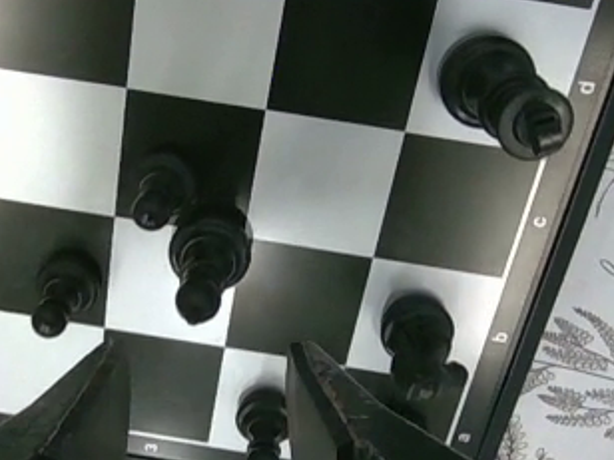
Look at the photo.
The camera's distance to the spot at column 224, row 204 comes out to 7 inches.
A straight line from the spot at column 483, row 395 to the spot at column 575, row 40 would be 4 inches long.
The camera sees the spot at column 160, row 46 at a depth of 7 inches.
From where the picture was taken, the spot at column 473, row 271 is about 8 inches away.
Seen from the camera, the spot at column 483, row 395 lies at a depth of 8 inches.
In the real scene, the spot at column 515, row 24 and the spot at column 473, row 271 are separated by 2 inches, point to point.
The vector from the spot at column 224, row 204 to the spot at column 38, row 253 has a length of 2 inches.
